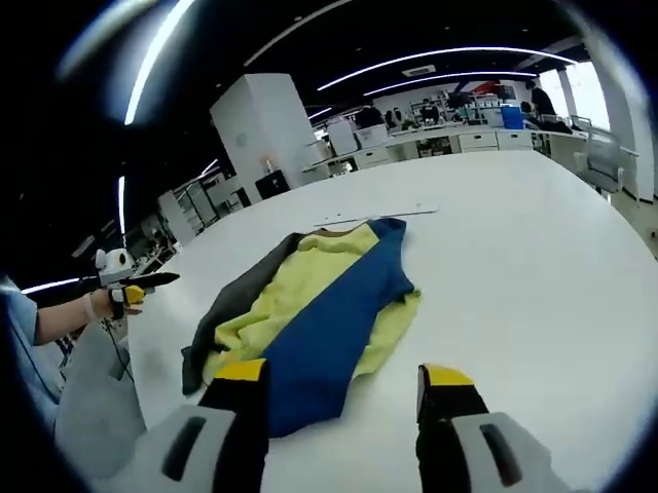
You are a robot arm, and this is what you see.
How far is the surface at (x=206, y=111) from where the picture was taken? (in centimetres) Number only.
254.3
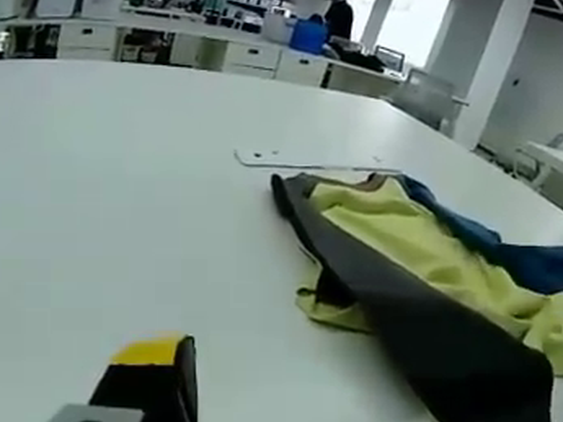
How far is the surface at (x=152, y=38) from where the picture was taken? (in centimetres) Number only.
407.1
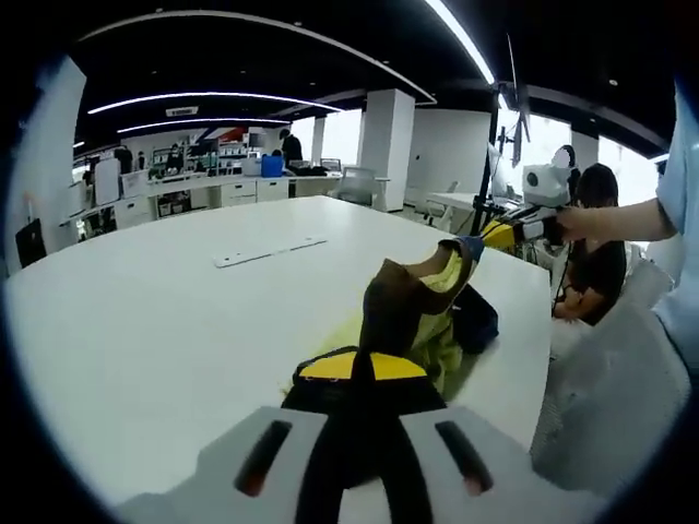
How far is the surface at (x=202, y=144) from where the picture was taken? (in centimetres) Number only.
429.6
